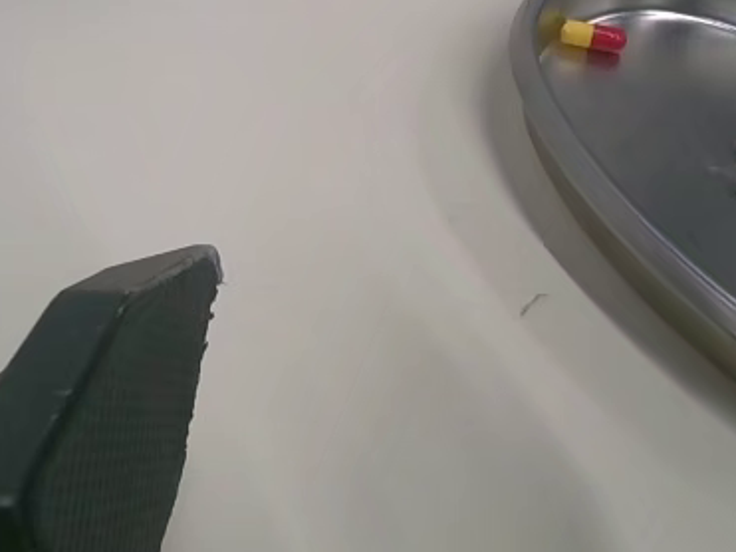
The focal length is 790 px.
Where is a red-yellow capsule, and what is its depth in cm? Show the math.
Pixel: (602, 38)
Endpoints: (560, 31), (625, 41)
Span in pixels = sqrt((625 - 560)^2 + (41 - 31)^2) = 66 px
Real span ≈ 1.9 cm
Depth = focal length * real span / span in pixels = 790 * 1.9 / 66 = 22.7 cm
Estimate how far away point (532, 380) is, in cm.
15.2
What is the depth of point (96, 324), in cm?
7.1
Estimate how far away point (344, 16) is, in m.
0.232
